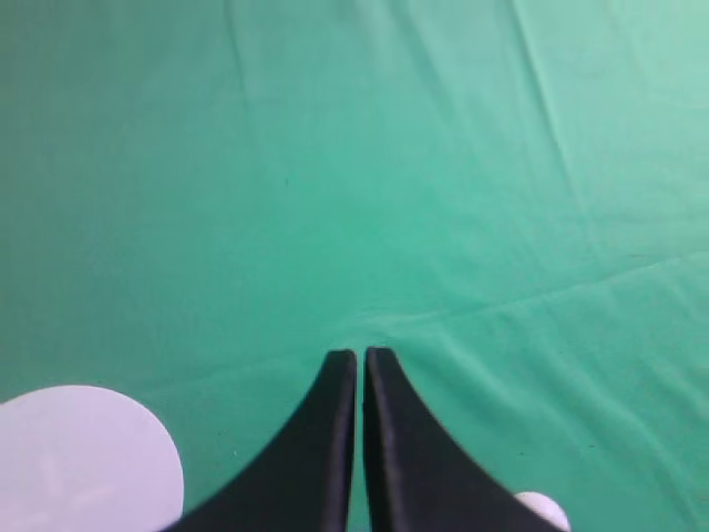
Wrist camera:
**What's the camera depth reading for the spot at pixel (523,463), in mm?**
288 mm

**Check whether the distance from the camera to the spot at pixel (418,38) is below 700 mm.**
yes

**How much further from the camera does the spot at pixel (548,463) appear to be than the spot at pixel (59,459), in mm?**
46 mm

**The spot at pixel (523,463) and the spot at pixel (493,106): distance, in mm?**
202 mm

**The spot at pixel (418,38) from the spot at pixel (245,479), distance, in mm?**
304 mm

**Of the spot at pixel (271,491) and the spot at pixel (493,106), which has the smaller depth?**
the spot at pixel (271,491)

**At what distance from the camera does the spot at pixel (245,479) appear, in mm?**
71 mm

